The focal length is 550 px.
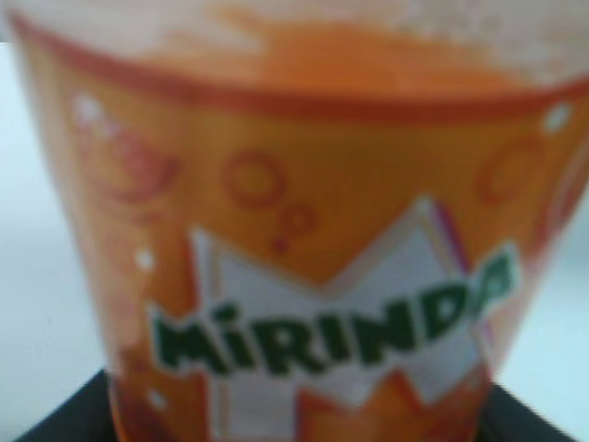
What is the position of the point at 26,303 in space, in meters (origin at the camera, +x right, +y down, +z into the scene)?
(-0.109, 0.033, 0.221)

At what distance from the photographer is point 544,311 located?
0.241 m

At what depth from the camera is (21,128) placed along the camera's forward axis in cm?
28.9

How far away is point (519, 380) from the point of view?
0.714 ft

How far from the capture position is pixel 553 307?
0.801 feet

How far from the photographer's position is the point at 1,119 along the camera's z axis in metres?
0.290

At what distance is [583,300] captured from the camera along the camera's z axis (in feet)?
0.817

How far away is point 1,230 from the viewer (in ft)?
0.800

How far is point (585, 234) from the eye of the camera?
277 millimetres

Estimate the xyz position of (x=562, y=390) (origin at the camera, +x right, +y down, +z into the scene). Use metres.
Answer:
(0.103, 0.065, 0.217)

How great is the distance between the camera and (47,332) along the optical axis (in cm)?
21.4
